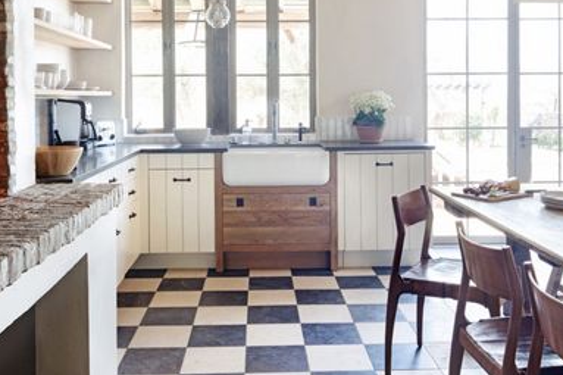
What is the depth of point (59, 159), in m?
2.871
